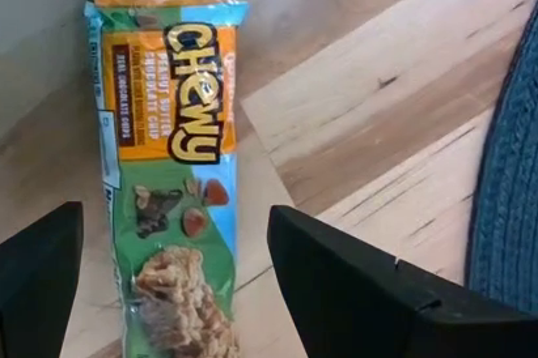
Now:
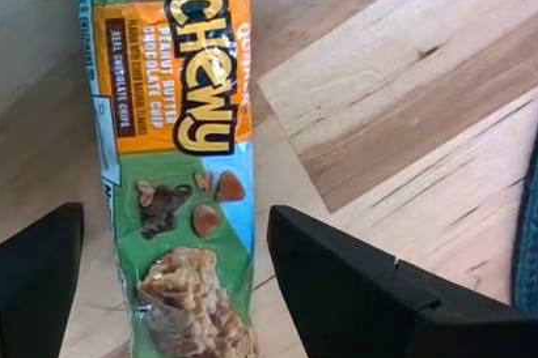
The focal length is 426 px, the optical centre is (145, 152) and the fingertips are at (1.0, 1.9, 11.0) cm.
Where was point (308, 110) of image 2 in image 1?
[284, 129]
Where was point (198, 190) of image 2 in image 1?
[188, 195]
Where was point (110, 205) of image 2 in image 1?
[110, 207]
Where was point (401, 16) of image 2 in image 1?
[364, 50]
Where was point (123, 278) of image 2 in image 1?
[119, 275]
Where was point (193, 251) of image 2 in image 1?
[182, 250]
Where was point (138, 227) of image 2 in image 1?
[134, 228]
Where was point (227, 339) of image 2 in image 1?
[211, 331]
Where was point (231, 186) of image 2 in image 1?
[216, 192]
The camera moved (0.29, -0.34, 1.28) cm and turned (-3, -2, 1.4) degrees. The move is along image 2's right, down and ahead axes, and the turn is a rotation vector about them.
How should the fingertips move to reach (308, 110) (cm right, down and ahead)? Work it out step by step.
In image 1: (284, 129)
Lens distortion: small
Without the rotation = (284, 129) rotated by (3, 2, -1.4) degrees = (300, 102)
Disparity in x = 300 - 308 = -8 px, too small to triangulate
Estimated depth ~ 10.7 cm
Right of the camera = (x - centre x) * depth / focal length = (308 - 145) * 10.7 / 426 = 4.1 cm
Down from the camera = (y - centre y) * depth / focal length = (110 - 152) * 10.7 / 426 = -1.1 cm
From the fingertips = (right, down, depth) - fingertips = (4.1, -1.1, 10.7) - (1.0, 1.9, 11.0) = (3.1, -3.0, -0.3) cm
Would the fingertips close on that exact spot? no
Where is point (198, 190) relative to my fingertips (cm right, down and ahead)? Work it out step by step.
In image 1: (188, 195)
Lens distortion: small
Without the rotation = (188, 195) rotated by (3, 2, -1.4) degrees = (204, 171)
Disparity in y = 171 - 190 = -19 px
Pixels from centre = 171 - 152 = 19 px
Depth = (focal length * move down - pixels from centre * move ahead) / disparity = (426 * (-0.34) - 19 * 1.28) / (-19) = (-144.84 - 24.32) / (-19) = -169.16 / (-19) = 8.9 cm
Right of the camera = (x - centre x) * depth / focal length = (198 - 145) * 8.9 / 426 = 1.1 cm
Down from the camera = (y - centre y) * depth / focal length = (190 - 152) * 8.9 / 426 = 0.8 cm
From the fingertips = (right, down, depth) - fingertips = (1.1, 0.8, 8.9) - (1.0, 1.9, 11.0) = (0.1, -1.1, -2.1) cm
Would the fingertips close on that exact spot? maybe
